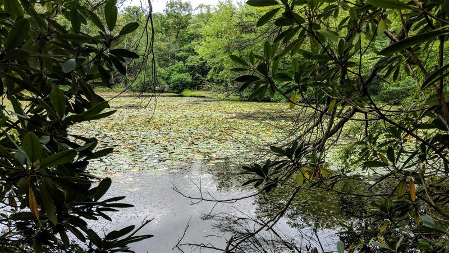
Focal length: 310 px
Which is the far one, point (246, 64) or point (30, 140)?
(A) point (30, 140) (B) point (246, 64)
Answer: B
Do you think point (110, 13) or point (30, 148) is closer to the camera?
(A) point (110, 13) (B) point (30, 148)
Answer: B
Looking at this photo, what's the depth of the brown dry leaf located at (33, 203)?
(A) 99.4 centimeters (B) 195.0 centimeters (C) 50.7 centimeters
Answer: A
